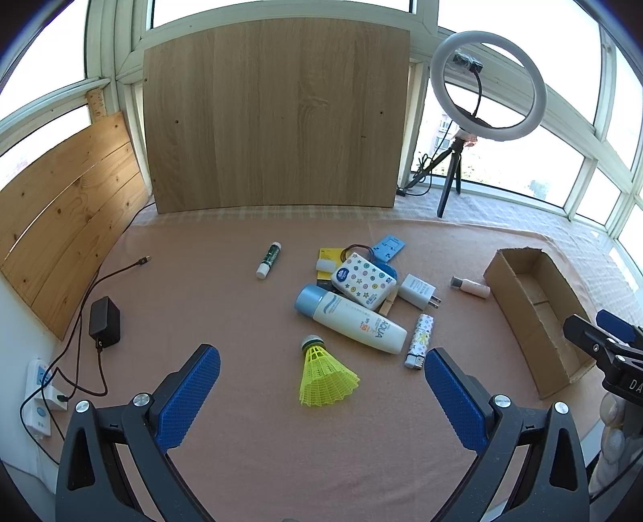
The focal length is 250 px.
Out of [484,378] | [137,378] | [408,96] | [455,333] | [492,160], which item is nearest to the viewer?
[137,378]

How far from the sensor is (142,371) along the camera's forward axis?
0.241 meters

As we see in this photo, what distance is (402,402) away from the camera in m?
0.244

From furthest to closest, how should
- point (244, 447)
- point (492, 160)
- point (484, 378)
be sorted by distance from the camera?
point (492, 160)
point (484, 378)
point (244, 447)

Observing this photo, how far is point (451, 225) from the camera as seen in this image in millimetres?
493

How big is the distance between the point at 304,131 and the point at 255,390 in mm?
441

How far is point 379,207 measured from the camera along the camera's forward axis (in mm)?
523

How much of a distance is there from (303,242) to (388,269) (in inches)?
5.97

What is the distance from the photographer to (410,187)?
23.48 inches

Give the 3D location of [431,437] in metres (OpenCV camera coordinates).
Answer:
(0.121, 0.183, 0.211)

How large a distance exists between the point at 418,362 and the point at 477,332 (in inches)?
4.86

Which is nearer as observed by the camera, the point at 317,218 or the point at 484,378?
the point at 484,378

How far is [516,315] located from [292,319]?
0.344m

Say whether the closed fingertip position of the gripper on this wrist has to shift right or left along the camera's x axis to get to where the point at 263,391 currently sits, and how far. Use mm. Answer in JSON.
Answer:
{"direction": "left", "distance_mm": 66}

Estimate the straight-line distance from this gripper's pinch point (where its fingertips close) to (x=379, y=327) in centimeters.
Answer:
17.2

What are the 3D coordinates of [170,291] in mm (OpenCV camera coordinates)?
(-237, 29, 334)

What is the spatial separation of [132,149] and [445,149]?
78.9cm

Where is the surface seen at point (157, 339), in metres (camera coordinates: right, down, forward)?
(-0.228, 0.091, 0.277)

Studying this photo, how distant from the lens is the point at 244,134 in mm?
411

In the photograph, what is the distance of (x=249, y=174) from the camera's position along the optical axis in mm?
462

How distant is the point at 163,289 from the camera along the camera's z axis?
33.7 centimetres

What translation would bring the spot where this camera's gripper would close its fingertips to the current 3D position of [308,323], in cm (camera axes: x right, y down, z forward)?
(-1.8, 3.0, 18.4)

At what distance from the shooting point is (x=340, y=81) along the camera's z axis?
360 mm

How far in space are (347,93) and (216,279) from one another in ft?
1.340

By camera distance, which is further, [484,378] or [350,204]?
[350,204]

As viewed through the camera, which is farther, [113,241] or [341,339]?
[113,241]

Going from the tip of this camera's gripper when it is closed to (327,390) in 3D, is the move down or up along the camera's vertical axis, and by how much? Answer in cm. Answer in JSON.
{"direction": "down", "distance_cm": 8.2}
